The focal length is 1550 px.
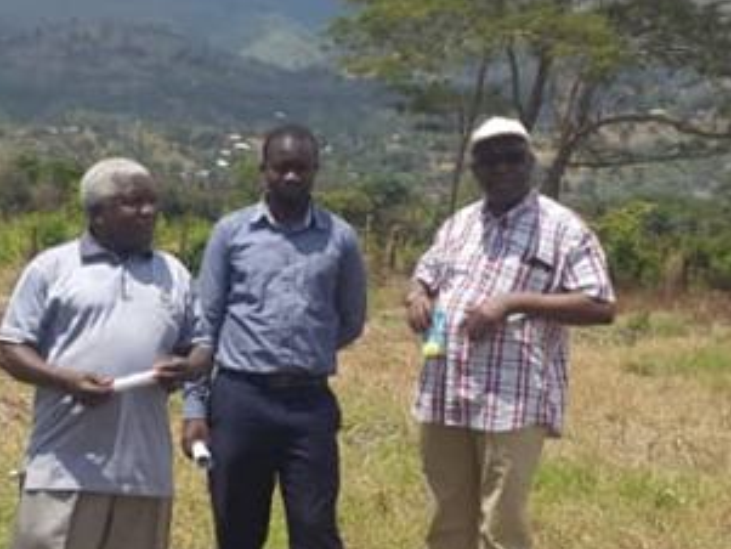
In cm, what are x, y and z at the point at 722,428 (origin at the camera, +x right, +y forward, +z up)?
(241, 1133, -108)

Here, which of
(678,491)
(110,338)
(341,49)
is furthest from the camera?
(341,49)

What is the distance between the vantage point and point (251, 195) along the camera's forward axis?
35533mm

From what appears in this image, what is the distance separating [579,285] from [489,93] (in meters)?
23.8

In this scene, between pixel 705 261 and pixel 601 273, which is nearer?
pixel 601 273

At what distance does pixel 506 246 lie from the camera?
4.86 meters

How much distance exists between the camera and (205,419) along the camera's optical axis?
15.5 ft

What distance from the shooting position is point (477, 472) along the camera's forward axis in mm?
4909

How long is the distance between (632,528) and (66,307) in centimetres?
396

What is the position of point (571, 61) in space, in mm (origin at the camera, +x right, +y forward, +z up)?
(3141, 25664, 3312)

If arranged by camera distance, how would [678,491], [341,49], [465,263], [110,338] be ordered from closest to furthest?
[110,338]
[465,263]
[678,491]
[341,49]

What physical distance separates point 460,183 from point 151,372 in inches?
1046

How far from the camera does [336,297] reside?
4.70m

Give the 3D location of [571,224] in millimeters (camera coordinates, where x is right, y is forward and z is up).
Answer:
(603, 4879, 145)

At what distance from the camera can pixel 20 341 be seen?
4104 millimetres

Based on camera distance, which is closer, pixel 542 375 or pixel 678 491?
pixel 542 375

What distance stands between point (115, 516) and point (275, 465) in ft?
2.15

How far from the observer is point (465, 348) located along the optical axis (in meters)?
4.76

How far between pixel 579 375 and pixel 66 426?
10668mm

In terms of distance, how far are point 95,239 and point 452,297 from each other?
1.19 meters

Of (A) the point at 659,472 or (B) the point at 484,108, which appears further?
(B) the point at 484,108

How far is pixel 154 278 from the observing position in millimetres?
4258

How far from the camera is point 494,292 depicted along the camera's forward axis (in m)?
4.80
